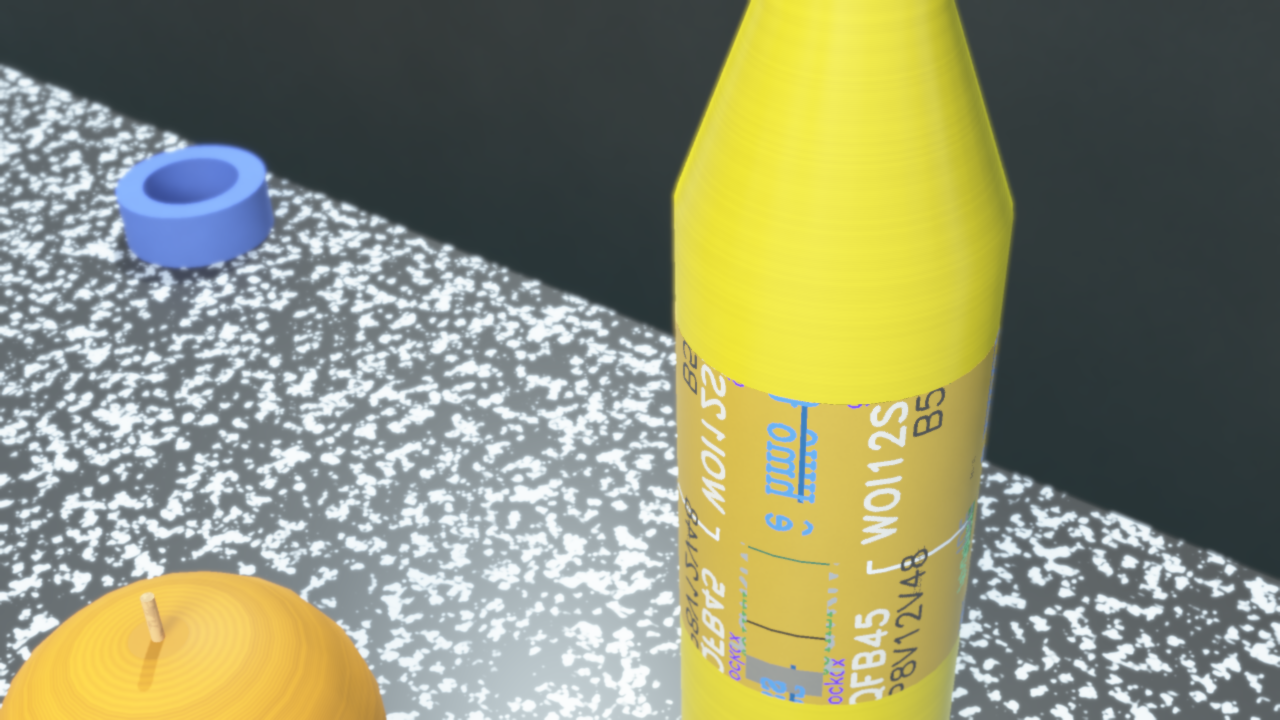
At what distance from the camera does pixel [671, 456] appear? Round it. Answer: Around 0.45 meters
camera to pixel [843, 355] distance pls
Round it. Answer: Around 0.27 meters
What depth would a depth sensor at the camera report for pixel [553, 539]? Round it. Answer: Around 0.42 meters
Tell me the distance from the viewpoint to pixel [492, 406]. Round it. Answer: Around 0.47 meters
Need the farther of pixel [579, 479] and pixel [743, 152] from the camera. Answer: Pixel [579, 479]
